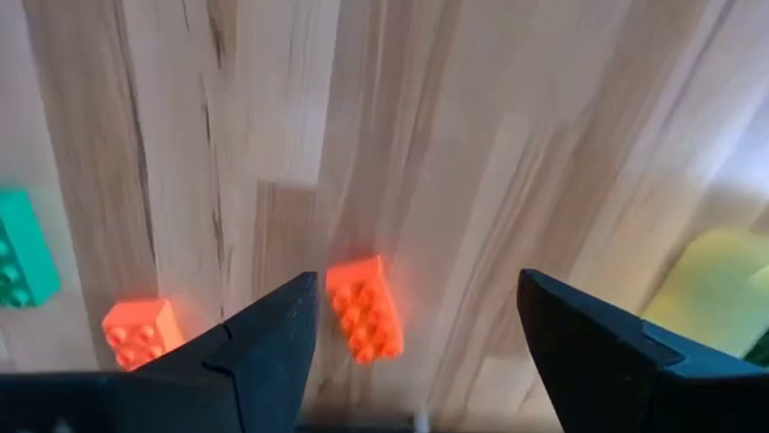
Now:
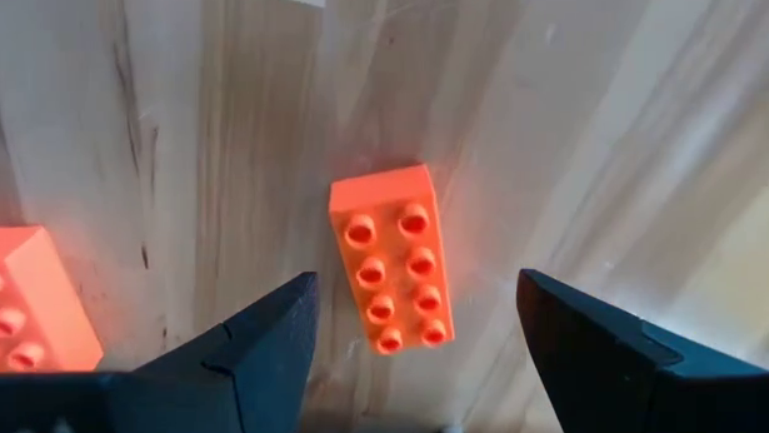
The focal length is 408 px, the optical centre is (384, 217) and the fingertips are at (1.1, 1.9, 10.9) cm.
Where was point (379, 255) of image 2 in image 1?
[354, 308]
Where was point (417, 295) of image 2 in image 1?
[377, 330]
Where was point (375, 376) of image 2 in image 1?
[362, 379]
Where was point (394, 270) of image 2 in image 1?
[363, 316]
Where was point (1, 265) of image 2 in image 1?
[153, 323]
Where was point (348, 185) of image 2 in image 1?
[335, 270]
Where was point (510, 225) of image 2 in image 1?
[430, 288]
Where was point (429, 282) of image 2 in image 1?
[384, 322]
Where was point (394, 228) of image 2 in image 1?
[361, 293]
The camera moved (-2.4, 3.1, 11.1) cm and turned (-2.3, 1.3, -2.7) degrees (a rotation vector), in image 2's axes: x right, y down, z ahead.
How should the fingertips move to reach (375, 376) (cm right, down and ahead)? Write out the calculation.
In image 1: (362, 379)
Lens distortion: small
Corrected for the turn = (362, 379) rotated by (2.3, -1.3, 2.7) degrees = (346, 359)
Shift in x = 346 − 375 = -29 px
Pixels from centre = 346 − 384 = -38 px
Depth = (focal length × move right − pixels from centre × move ahead) / shift = (408 × (-2.4) − (-38) × 11.1) / (-29) = (-979.2 − (-421.8)) / (-29) = -557.4 / (-29) = 19.2 cm
Right of the camera = (x − centre x) × depth / focal length = (375 − 384) × 19.2 / 408 = -0.4 cm
Down from the camera = (y − centre y) × depth / focal length = (376 − 217) × 19.2 / 408 = 7.5 cm
Offset = (right, down, depth) − fingertips = (-0.4, 7.5, 19.2) − (1.1, 1.9, 10.9) = (-1.5, 5.6, 8.3) cm
Would closing now pinch that exact spot? no
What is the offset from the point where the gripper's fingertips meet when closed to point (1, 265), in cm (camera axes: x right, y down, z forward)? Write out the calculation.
In image 1: (153, 323)
Lens distortion: small
Corrected for the turn = (153, 323) rotated by (2.3, -1.3, 2.7) degrees = (138, 296)
Shift in x = 138 − 1 = 137 px
Pixels from centre = 138 − 384 = -246 px
Depth = (focal length × move right − pixels from centre × move ahead) / shift = (408 × (-2.4) − (-246) × 11.1) / 137 = (-979.2 − (-2730.6)) / 137 = 1751.4 / 137 = 12.8 cm
Right of the camera ≈ -12.2 cm
Down from the camera ≈ 1.5 cm
Offset = (right, down, depth) − fingertips = (-12.2, 1.5, 12.8) − (1.1, 1.9, 10.9) = (-13.3, -0.4, 1.9) cm
Would closing now pinch that exact spot? no
